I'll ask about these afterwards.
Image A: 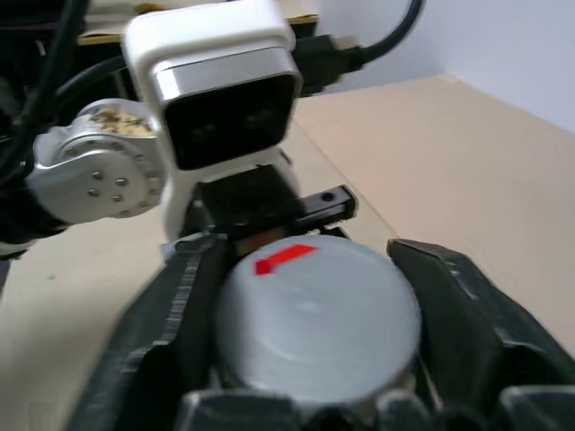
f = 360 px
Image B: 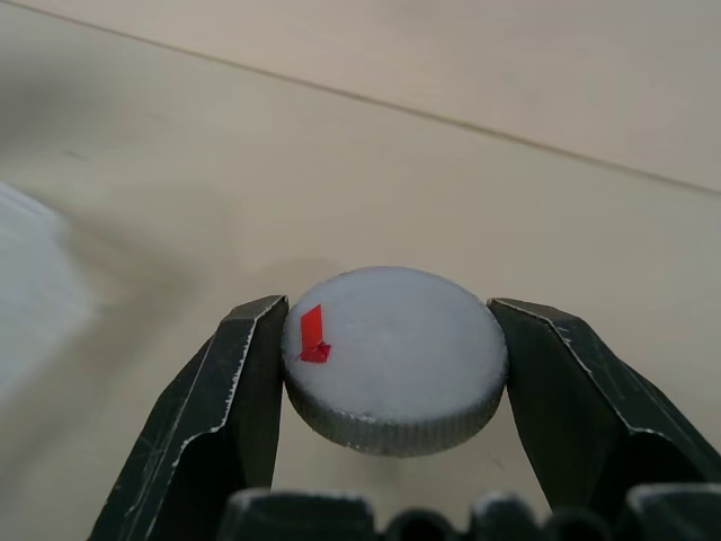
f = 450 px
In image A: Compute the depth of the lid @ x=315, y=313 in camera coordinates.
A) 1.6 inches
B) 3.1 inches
B

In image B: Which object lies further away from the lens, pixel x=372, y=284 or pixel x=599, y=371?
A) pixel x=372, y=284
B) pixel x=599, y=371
A

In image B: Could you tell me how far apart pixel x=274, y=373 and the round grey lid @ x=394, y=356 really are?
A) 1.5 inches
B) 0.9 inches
B

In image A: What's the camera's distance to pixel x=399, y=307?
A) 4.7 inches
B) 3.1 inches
B

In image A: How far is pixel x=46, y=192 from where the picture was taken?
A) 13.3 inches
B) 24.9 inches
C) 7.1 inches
C

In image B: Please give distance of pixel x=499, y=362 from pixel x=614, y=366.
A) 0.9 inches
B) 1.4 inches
A

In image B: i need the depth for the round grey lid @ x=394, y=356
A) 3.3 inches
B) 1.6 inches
A

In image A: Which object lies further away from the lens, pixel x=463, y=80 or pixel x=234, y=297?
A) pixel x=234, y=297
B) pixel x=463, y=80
B

